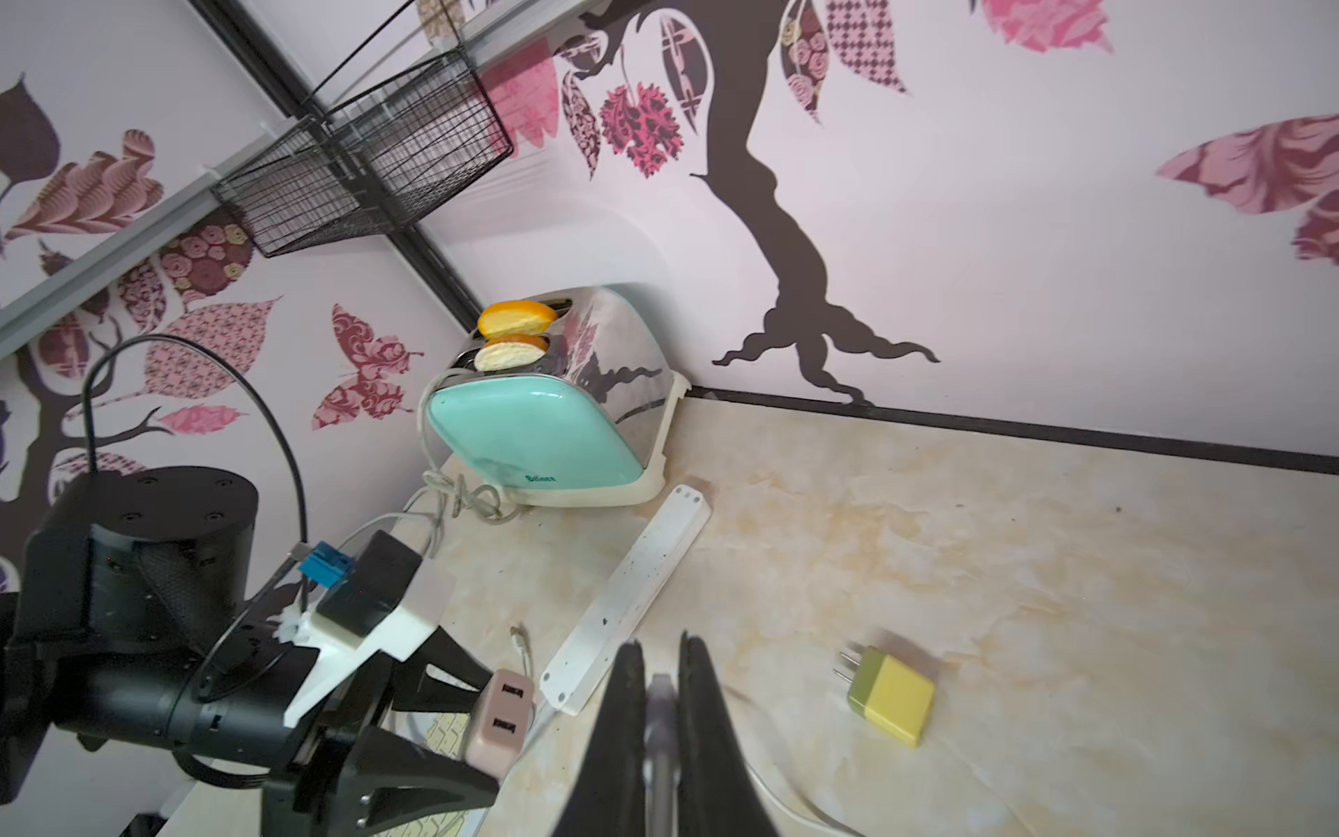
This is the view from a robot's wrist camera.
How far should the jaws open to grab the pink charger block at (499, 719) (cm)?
3.1 centimetres.
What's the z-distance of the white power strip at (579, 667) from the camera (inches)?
16.8 inches.
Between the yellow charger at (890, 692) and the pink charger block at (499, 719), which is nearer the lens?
The pink charger block.
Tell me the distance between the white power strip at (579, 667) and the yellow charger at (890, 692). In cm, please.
25.6 centimetres.
